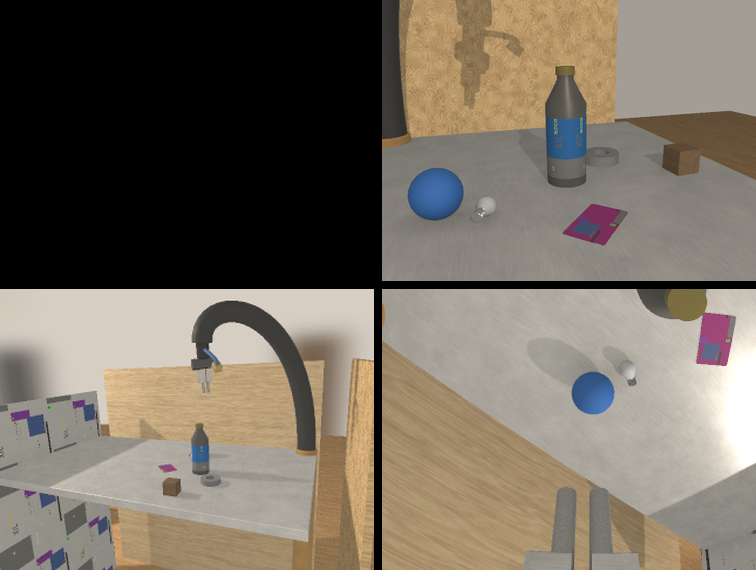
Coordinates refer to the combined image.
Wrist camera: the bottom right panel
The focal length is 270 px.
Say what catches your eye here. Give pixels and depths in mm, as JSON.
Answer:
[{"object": "card", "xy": [716, 339], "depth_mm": 351}, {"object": "bulb", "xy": [628, 371], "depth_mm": 390}, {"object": "ball", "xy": [593, 393], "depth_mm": 384}]

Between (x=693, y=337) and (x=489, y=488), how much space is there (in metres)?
0.49

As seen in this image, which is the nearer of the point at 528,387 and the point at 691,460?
the point at 528,387

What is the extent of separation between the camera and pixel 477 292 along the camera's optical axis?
359 millimetres

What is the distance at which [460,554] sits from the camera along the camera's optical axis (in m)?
0.44

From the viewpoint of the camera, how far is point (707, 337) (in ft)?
1.16

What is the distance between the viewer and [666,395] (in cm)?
43.6

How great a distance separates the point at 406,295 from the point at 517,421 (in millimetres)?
321

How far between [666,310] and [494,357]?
0.31 m

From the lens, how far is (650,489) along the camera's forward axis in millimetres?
612

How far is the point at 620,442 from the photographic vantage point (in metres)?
0.52

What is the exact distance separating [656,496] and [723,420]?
0.27 m

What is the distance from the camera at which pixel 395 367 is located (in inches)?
21.69

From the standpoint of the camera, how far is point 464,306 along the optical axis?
0.38 metres

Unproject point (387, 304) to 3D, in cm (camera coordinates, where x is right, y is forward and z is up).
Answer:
(-32.7, 37.6, 22.9)

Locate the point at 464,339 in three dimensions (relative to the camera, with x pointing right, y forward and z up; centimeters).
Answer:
(-17.6, 41.7, 15.3)
